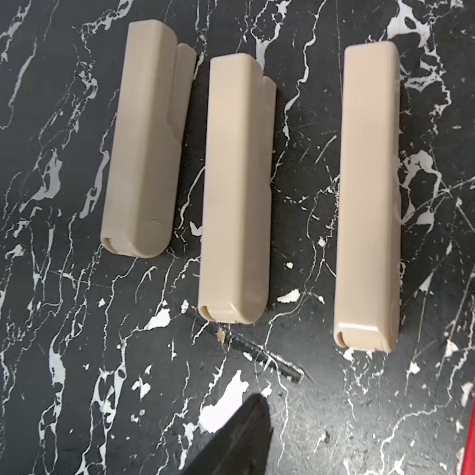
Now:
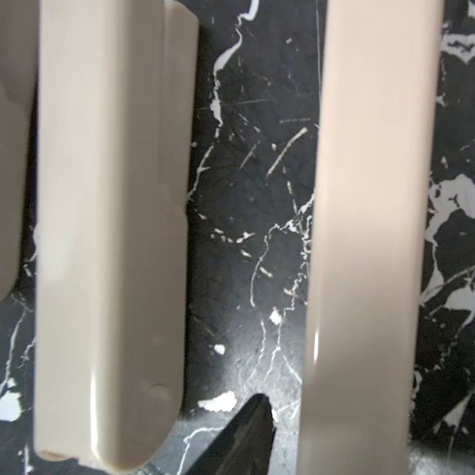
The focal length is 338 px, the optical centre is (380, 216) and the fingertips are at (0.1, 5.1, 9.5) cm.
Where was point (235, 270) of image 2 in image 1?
[298, 218]
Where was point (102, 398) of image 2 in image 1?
[235, 277]
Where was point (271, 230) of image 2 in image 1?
[318, 193]
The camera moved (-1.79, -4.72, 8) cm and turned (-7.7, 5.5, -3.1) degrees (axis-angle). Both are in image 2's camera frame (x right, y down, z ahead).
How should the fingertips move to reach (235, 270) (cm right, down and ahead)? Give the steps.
In image 1: (298, 218)
Lens distortion: small
Corrected for the turn = (298, 218) rotated by (7.7, -5.5, 3.1) degrees = (263, 166)
Parallax in y = 166 - 270 = -104 px
Pixels from centre = 166 - 216 = -50 px
Depth = (focal length * move down - pixels from centre * move ahead) / parallax = (338 * (-4.72) - (-50) * 8) / (-104) = (-1595.36 - (-400)) / (-104) = -1195.36 / (-104) = 11.5 cm
Right of the camera = (x - centre x) * depth / focal length = (235 - 380) * 11.5 / 338 = -4.9 cm
Down from the camera = (y - centre y) * depth / focal length = (270 - 216) * 11.5 / 338 = 1.8 cm
From the fingertips = (right, down, depth) - fingertips = (-4.9, 1.8, 11.5) - (0.1, 5.1, 9.5) = (-5.0, -3.3, 2.0) cm
Between the fingers? no
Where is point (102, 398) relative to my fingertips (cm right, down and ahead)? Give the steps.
In image 1: (235, 277)
Lens distortion: small
Corrected for the turn = (235, 277) rotated by (7.7, -5.5, 3.1) degrees = (195, 224)
Parallax in y = 224 - 398 = -174 px
Pixels from centre = 224 - 216 = 8 px
Depth = (focal length * move down - pixels from centre * move ahead) / parallax = (338 * (-4.72) - 8 * 8) / (-174) = (-1595.36 - 64) / (-174) = -1659.36 / (-174) = 9.5 cm
Right of the camera ~ -7.9 cm
Down from the camera ~ 4.8 cm
From the fingertips = (right, down, depth) - fingertips = (-7.9, 4.8, 9.5) - (0.1, 5.1, 9.5) = (-8.0, -0.3, 0.0) cm
Between the fingers? no
